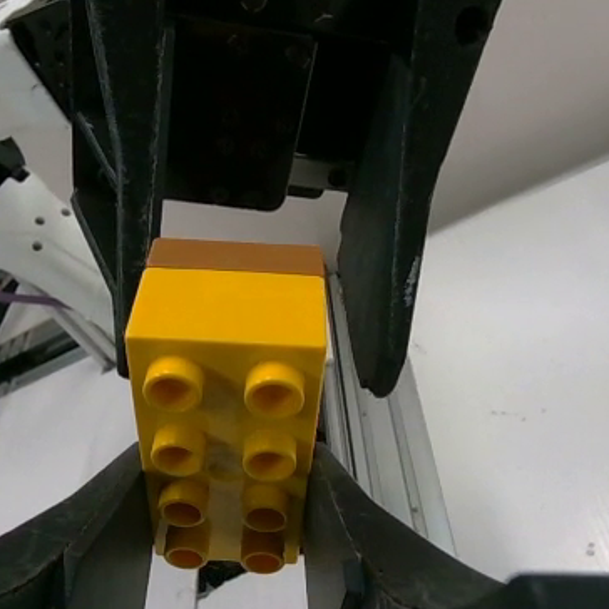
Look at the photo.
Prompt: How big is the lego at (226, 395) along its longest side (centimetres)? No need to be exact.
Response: About 7 centimetres

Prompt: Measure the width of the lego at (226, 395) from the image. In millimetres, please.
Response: About 32 millimetres

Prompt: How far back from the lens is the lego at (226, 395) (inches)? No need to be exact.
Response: About 4 inches

